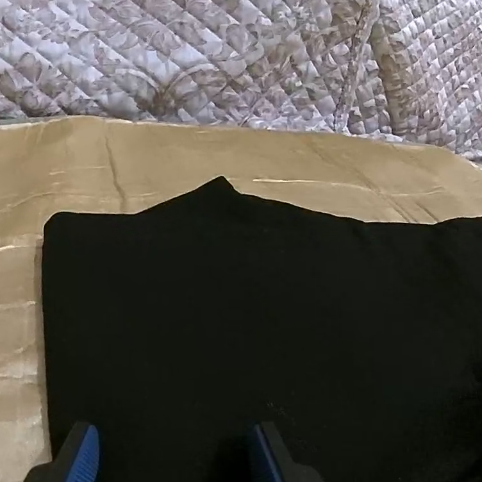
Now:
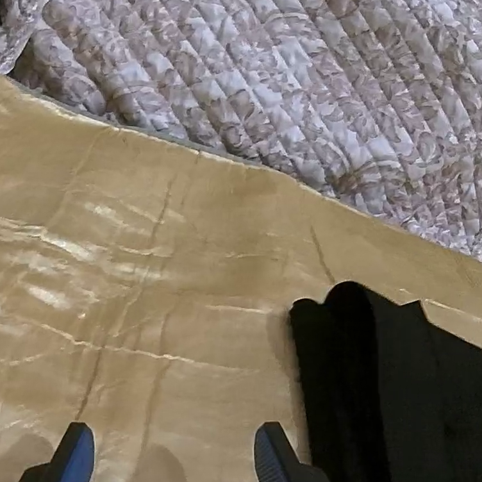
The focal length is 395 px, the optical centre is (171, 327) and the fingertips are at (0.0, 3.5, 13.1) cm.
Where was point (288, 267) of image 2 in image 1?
[60, 197]
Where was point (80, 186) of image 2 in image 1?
out of view
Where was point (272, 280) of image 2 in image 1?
[35, 214]
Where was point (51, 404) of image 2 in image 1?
out of view
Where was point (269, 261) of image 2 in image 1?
[40, 198]
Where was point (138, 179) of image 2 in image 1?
out of view
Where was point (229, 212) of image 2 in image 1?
[15, 170]
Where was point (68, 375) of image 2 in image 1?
out of view
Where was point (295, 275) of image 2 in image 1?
[67, 202]
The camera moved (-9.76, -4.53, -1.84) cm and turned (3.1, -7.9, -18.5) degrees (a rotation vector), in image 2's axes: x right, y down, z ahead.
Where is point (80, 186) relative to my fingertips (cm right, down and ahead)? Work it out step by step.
Match in image 1: out of view, so can't triangulate
Depth ≈ 29.2 cm
Right of the camera ≈ -7.2 cm
Down from the camera ≈ -11.2 cm
From the fingertips = (right, down, depth) − fingertips = (-7.2, -11.2, 29.2) − (0.0, 3.5, 13.1) = (-7.2, -14.7, 16.1) cm
Is that point where the fingertips would close? no
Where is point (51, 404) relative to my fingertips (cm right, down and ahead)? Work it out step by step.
Match in image 1: out of view, so can't triangulate
Depth ≈ 15.8 cm
Right of the camera ≈ -5.0 cm
Down from the camera ≈ 3.2 cm
From the fingertips = (right, down, depth) − fingertips = (-5.0, 3.2, 15.8) − (0.0, 3.5, 13.1) = (-5.0, -0.3, 2.7) cm
Is that point where the fingertips would close? no
